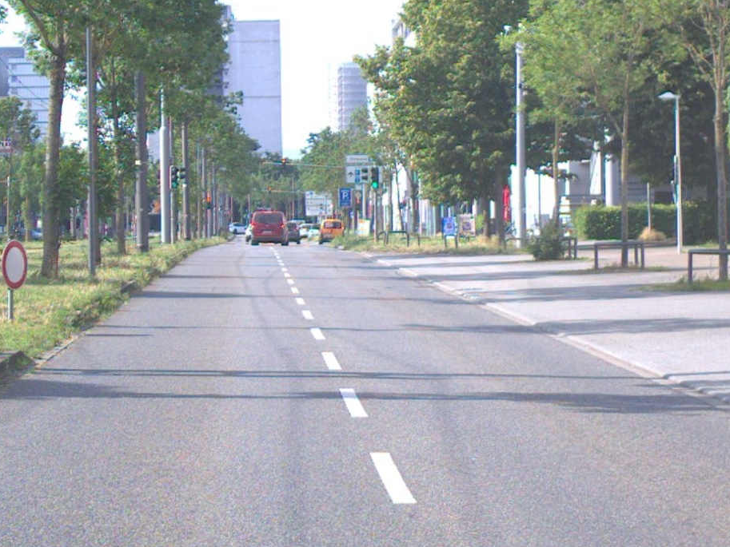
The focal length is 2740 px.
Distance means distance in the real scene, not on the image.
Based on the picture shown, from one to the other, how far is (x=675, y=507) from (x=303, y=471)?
94.3 inches

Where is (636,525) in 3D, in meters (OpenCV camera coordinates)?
(1.29, 1.19, 13.13)

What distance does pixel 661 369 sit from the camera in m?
25.6

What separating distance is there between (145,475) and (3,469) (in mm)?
816

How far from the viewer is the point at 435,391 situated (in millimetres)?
22111

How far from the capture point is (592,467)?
16.0 m

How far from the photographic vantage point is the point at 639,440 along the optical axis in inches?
704

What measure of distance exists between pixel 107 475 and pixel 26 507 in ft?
5.04

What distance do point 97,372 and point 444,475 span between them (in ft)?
29.6

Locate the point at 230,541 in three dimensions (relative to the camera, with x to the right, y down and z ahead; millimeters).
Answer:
(-600, 1194, 12265)

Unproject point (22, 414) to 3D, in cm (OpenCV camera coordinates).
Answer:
(-240, 98, 1912)

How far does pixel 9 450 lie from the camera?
650 inches

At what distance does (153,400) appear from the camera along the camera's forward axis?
20406mm

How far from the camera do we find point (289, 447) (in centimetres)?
1694

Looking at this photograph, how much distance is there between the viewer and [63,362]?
81.9 ft

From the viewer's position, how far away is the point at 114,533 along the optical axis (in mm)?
12502
